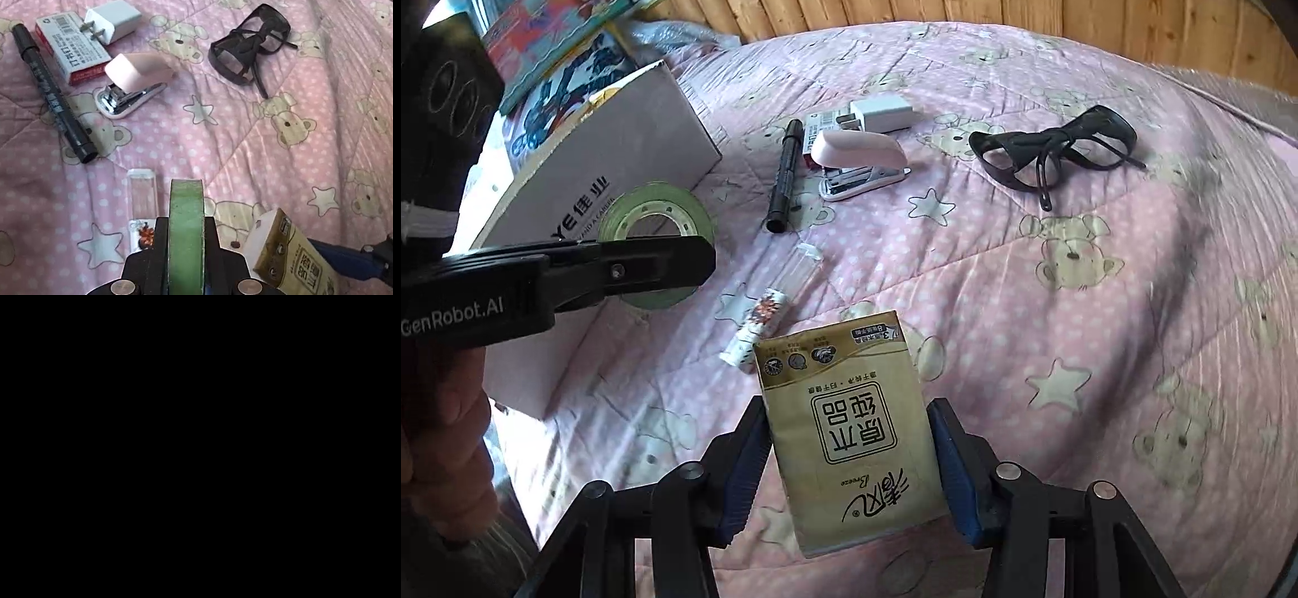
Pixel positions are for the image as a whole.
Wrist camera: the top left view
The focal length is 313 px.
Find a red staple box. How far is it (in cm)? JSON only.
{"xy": [69, 48], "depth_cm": 21.5}
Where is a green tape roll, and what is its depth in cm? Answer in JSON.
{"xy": [185, 215], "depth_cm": 9.2}
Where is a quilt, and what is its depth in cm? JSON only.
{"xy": [287, 124], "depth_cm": 27.4}
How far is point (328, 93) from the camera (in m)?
0.293
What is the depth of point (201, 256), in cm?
8.5
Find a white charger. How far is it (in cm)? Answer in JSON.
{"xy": [112, 20], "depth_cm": 23.3}
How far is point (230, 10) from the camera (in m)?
0.336
